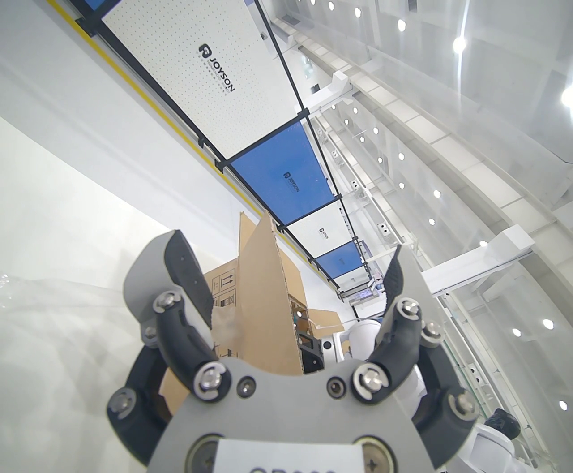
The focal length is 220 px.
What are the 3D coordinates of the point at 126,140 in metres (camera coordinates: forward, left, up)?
(1.290, 1.036, 0.607)

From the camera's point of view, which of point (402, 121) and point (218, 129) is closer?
point (218, 129)

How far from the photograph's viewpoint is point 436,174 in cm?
710.5

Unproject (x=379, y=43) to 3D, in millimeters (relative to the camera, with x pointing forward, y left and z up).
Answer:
(6864, -2995, 6580)

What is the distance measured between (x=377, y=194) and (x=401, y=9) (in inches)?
229.14

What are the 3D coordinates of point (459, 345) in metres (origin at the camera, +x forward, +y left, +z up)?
(7.245, -5.951, -3.855)

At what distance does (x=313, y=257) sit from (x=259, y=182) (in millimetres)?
2267

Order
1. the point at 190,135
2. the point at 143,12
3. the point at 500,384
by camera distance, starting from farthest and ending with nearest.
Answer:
the point at 500,384 > the point at 190,135 > the point at 143,12

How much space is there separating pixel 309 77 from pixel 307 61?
0.708 meters

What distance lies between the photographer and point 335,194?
127.14 inches

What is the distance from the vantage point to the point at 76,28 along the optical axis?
1.231m

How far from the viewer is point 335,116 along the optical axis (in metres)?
9.605

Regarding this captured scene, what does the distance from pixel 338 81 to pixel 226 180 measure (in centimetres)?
802.3

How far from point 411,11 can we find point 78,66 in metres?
7.781

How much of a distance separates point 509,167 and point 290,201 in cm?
651.7

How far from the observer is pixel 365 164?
366.45 inches

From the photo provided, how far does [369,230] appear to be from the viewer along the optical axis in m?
8.260

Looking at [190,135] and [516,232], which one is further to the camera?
[516,232]

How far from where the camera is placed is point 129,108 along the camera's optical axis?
4.703ft

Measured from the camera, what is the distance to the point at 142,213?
41.9cm

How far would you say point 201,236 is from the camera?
156.6 cm

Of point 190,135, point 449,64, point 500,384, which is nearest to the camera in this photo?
point 190,135

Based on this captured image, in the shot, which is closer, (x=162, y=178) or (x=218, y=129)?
(x=162, y=178)
